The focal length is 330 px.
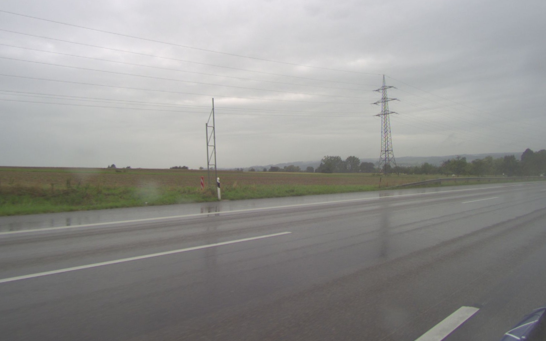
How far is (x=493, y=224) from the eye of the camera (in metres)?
9.70

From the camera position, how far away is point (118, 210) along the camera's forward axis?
1136 centimetres

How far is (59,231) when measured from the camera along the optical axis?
7.56m

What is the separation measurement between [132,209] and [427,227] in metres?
9.66

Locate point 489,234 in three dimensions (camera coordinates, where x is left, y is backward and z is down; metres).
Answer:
(-5.05, -8.20, 1.45)

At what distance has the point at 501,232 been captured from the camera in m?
8.52

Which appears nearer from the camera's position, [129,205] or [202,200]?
[129,205]

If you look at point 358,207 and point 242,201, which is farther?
point 242,201

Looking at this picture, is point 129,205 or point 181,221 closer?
point 181,221

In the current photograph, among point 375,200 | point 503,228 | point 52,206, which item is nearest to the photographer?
point 503,228

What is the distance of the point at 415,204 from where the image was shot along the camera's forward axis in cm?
1498

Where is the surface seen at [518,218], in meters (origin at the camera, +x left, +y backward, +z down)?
(-7.60, -10.94, 1.44)

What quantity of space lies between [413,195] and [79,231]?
17461mm

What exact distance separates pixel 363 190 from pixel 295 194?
7050 mm

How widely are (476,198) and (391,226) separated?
12.4m

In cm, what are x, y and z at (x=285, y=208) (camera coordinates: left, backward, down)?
(-46, -1273, 139)

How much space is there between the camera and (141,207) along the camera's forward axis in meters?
12.6

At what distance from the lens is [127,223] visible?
8700mm

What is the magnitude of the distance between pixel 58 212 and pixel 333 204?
10.4 m

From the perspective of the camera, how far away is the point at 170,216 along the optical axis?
33.5 feet

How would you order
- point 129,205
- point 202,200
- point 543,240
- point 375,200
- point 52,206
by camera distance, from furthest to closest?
point 375,200
point 202,200
point 129,205
point 52,206
point 543,240

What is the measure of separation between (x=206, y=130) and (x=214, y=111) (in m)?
1.17

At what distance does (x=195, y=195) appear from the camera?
16289 mm
